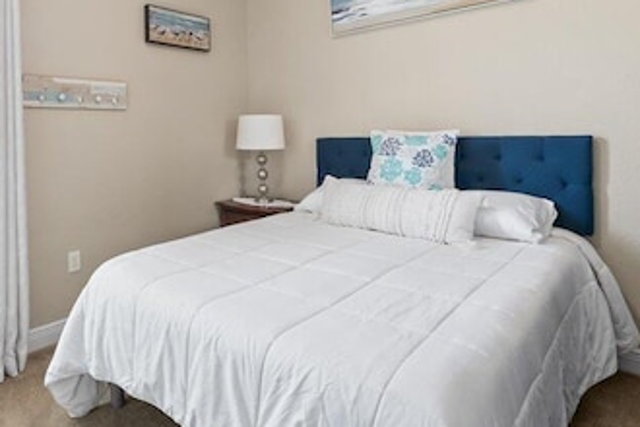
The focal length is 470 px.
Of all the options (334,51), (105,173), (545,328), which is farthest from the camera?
(334,51)

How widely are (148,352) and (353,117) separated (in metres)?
2.19

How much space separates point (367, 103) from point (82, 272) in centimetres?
209

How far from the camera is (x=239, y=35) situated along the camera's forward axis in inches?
138

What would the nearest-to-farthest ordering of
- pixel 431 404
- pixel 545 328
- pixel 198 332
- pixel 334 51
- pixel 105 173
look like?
1. pixel 431 404
2. pixel 198 332
3. pixel 545 328
4. pixel 105 173
5. pixel 334 51

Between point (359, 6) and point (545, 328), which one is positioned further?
point (359, 6)

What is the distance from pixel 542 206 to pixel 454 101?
2.42 feet

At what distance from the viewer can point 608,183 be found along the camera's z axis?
8.69 ft

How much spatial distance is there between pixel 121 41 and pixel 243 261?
168cm

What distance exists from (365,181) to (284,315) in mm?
1729

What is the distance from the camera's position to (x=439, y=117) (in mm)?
2951

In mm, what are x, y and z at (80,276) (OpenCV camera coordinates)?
(-1419, 378, 2562)

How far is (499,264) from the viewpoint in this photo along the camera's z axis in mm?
2034

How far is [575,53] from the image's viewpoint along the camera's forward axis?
2592 mm

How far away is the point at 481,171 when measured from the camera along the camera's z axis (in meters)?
2.84

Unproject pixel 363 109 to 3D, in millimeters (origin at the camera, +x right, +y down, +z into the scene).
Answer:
(246, -705, 3182)

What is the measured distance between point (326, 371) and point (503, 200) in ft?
5.21

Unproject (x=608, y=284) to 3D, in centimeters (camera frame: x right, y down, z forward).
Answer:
(120, 27, 252)

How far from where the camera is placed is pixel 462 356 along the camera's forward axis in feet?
4.18

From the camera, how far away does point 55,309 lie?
2.46m

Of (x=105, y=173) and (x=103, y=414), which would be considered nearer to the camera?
(x=103, y=414)

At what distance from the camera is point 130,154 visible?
108 inches
